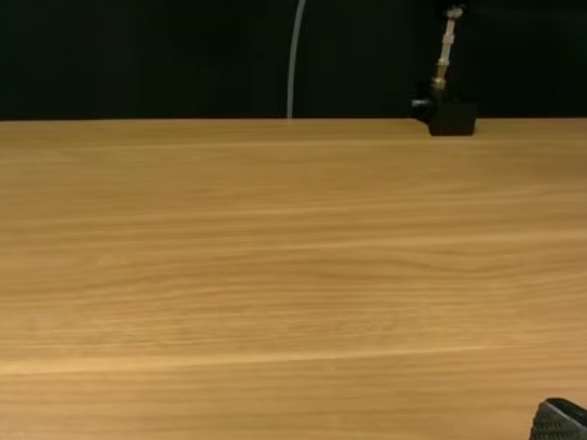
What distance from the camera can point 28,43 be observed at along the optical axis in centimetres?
62.4

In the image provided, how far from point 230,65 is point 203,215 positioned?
11.85 inches

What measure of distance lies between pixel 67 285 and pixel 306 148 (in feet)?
0.90

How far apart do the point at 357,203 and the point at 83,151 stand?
252mm

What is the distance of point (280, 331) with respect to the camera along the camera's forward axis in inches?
13.04

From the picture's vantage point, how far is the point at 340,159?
0.54m

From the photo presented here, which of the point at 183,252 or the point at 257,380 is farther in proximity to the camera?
the point at 183,252

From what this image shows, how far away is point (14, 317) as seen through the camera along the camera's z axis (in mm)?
321

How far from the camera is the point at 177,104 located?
69.0 centimetres

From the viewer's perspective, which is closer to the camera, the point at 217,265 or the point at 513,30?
the point at 217,265

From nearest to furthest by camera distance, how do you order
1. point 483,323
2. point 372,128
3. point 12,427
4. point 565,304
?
1. point 12,427
2. point 483,323
3. point 565,304
4. point 372,128

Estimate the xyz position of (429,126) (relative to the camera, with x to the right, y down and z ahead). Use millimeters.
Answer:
(137, -95, 607)

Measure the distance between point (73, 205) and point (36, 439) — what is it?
219mm

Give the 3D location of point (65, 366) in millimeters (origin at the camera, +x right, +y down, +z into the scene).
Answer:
(-119, 77, 293)

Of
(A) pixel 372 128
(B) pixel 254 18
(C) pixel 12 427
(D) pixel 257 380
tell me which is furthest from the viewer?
(B) pixel 254 18

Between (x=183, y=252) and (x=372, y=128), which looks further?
(x=372, y=128)

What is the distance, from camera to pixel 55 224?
409 mm

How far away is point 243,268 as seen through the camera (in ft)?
1.25

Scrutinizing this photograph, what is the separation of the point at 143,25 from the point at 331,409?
50.6 centimetres

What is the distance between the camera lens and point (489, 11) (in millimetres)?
714

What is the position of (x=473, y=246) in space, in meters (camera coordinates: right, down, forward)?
(0.128, 0.019, 0.426)

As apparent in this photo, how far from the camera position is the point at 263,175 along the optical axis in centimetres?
49.9

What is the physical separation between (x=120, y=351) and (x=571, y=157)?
47.0 cm
